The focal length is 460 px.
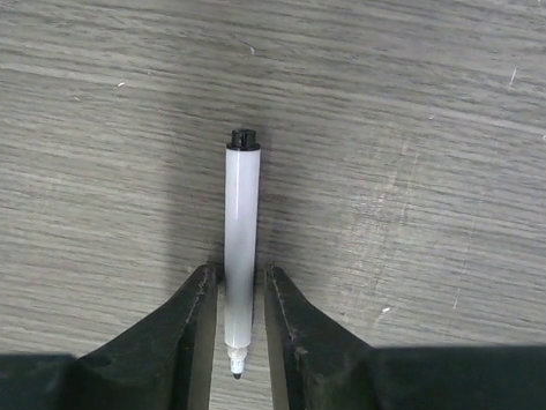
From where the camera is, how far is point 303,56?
127 millimetres

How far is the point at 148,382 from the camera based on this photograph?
0.048 m

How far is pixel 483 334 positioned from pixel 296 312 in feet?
0.293

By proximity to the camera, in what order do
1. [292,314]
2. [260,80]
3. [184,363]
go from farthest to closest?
[260,80] > [292,314] > [184,363]

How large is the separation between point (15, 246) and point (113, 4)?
3.26 inches

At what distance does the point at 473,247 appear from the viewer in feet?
0.480

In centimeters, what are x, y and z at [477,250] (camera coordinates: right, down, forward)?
(6.4, 1.4, 14.6)

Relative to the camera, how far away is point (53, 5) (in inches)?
4.79

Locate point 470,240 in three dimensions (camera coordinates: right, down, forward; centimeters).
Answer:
(6.2, 1.1, 14.6)

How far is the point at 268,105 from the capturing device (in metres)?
0.131

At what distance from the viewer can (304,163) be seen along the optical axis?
0.137 m

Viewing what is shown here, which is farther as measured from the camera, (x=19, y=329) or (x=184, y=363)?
(x=19, y=329)

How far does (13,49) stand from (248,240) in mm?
87

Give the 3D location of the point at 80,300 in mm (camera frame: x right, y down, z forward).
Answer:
(-66, 33, 150)

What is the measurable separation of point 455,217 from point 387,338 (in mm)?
47

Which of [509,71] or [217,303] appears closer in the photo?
[509,71]

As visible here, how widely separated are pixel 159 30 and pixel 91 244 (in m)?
0.070

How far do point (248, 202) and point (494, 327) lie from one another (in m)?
0.094

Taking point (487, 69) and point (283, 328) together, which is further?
point (487, 69)

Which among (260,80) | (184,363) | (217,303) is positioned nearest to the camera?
(184,363)

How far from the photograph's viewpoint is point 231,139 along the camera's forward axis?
0.130 meters

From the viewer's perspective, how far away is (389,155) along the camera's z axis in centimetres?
13.7

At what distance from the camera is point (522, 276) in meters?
0.150
